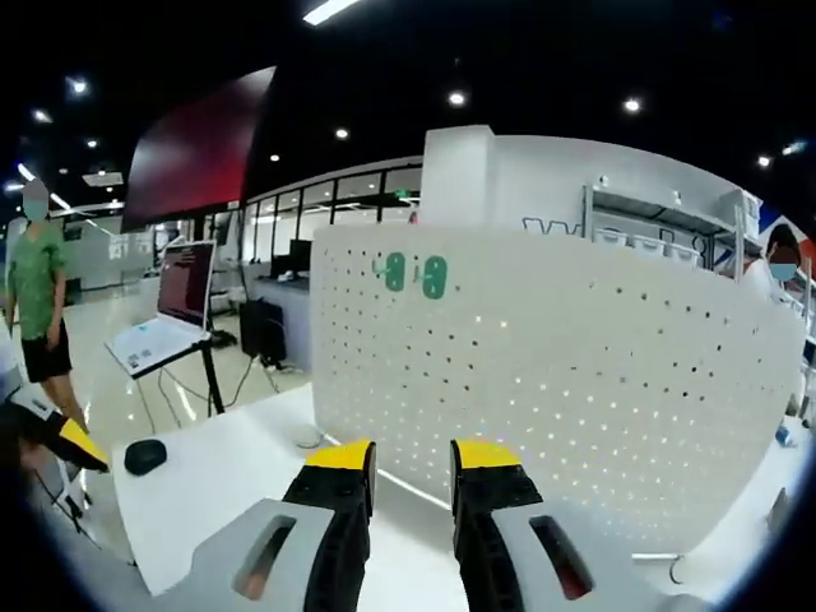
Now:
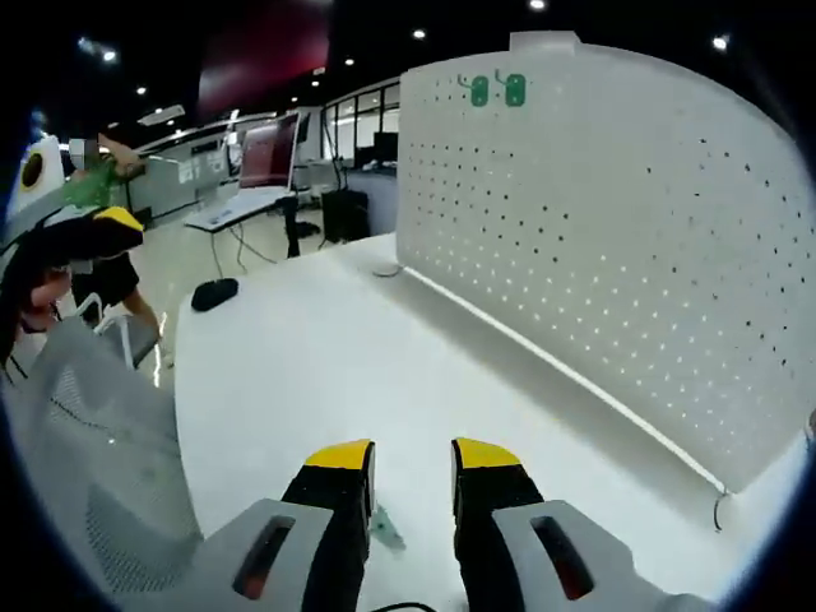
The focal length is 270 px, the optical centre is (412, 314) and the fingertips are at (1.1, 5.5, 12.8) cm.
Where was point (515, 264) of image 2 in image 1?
[438, 435]
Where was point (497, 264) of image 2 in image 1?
[420, 436]
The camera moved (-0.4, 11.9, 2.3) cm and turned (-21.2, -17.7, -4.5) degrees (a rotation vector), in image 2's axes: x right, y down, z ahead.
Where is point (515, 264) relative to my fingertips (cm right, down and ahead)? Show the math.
Same point in image 1: (438, 435)
Lens distortion: too large to triangulate
Depth ≈ 31.0 cm
Right of the camera ≈ 12.6 cm
Down from the camera ≈ -6.2 cm
Offset = (right, down, depth) - fingertips = (12.6, -6.2, 31.0) - (1.1, 5.5, 12.8) = (11.5, -11.7, 18.2) cm
Is that point where the fingertips would close? no
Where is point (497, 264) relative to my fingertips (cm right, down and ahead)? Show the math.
Same point in image 1: (420, 436)
Lens distortion: too large to triangulate
Depth ≈ 33.1 cm
Right of the camera ≈ 11.0 cm
Down from the camera ≈ -6.5 cm
Offset = (right, down, depth) - fingertips = (11.0, -6.5, 33.1) - (1.1, 5.5, 12.8) = (9.9, -12.0, 20.3) cm
Is that point where the fingertips would close? no
